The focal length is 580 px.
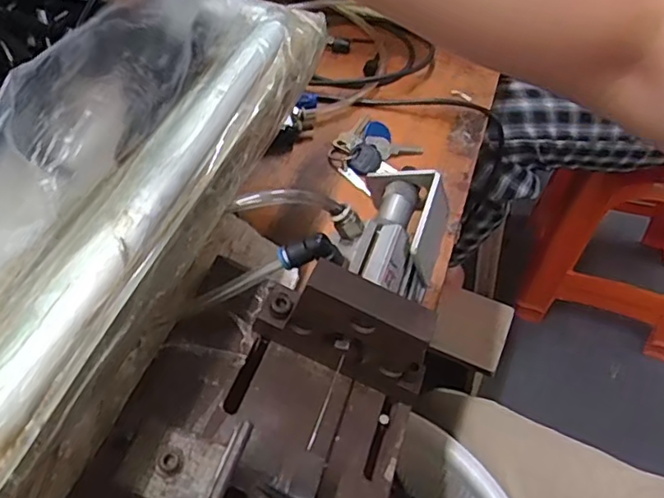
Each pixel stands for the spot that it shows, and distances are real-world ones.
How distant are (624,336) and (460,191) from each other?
36.47 inches

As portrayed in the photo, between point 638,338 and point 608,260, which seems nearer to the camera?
point 638,338

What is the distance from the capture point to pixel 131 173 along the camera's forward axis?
11.64 inches

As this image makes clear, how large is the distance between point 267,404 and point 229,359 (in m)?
0.033

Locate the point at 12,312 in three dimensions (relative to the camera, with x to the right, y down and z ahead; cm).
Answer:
(-13.2, 2.6, 24.7)

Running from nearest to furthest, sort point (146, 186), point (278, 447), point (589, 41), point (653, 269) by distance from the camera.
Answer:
1. point (589, 41)
2. point (146, 186)
3. point (278, 447)
4. point (653, 269)

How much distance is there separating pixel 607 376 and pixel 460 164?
862 mm

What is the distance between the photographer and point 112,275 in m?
0.253

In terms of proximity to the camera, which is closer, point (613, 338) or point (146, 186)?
point (146, 186)

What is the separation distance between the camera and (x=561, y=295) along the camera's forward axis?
1206mm

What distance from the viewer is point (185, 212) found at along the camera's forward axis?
0.289m

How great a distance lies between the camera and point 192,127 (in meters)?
0.314

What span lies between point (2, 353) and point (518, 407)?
3.603 feet

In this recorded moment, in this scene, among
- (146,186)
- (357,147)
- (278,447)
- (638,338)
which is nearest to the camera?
(146,186)

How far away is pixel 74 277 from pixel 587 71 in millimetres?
248

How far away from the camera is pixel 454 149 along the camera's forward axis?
54.7cm

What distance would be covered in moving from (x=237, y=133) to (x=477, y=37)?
0.141m

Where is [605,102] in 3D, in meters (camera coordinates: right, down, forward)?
(0.133, -0.072, 0.276)

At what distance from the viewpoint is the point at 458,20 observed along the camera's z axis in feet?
0.849

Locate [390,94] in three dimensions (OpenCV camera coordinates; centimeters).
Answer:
(6.4, -16.8, 61.7)

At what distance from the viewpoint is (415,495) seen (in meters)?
0.604

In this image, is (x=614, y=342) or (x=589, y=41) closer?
(x=589, y=41)

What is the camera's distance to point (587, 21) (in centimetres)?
24.7
